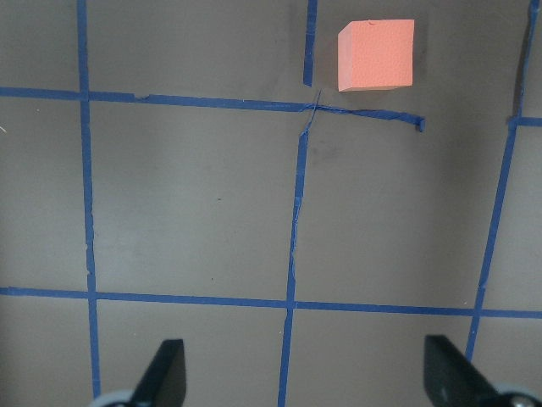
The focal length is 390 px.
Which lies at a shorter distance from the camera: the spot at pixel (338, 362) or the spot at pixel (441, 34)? the spot at pixel (441, 34)
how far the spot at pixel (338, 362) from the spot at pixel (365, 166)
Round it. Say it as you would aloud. twenty-six centimetres
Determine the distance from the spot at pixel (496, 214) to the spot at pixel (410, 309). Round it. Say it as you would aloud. sixteen centimetres
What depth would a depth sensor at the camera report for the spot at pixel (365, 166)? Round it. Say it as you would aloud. forty-five centimetres
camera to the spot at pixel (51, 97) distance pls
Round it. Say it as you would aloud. forty-three centimetres
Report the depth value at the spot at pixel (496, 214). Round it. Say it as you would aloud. forty-seven centimetres
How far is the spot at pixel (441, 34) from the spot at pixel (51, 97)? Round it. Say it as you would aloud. forty-three centimetres
